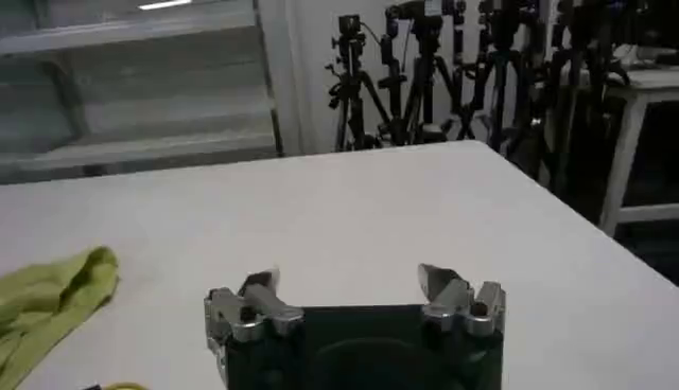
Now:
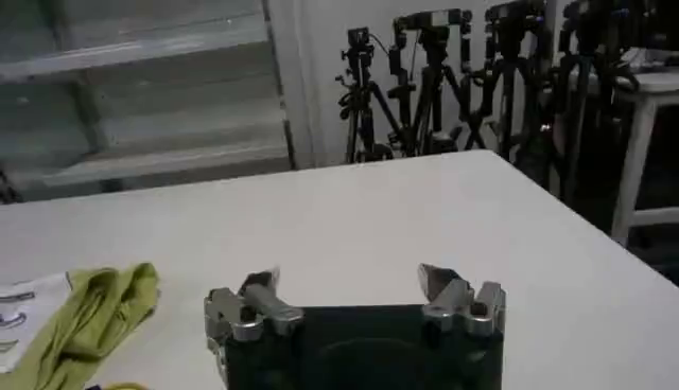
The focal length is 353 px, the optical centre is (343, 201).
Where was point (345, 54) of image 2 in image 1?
[336, 42]
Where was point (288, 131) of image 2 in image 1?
[275, 121]
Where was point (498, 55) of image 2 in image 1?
[491, 48]
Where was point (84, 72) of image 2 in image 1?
[64, 54]
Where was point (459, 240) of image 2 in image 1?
[445, 229]
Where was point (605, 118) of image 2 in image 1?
[595, 114]
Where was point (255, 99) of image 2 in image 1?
[243, 86]
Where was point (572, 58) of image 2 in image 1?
[564, 53]
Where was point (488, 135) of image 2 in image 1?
[479, 128]
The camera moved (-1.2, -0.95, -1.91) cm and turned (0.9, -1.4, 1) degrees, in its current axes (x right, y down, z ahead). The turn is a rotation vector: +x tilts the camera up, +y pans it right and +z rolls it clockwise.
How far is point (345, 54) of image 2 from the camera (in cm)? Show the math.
In image 1: (336, 42)
Lens distortion: small
With the camera's turn undone = (336, 42) rotated by (-0.9, 1.4, -1) degrees = (342, 49)
Parallax in y = 49 - 54 = -5 px, too small to triangulate
Depth by eye: about 124.2 cm
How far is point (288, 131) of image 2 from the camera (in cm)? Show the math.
In image 1: (275, 121)
Lens distortion: small
With the camera's turn undone = (275, 121) rotated by (-0.9, 1.4, -1) degrees = (283, 128)
Parallax in x = 283 - 288 = -5 px, too small to triangulate
Depth by eye: about 105.2 cm
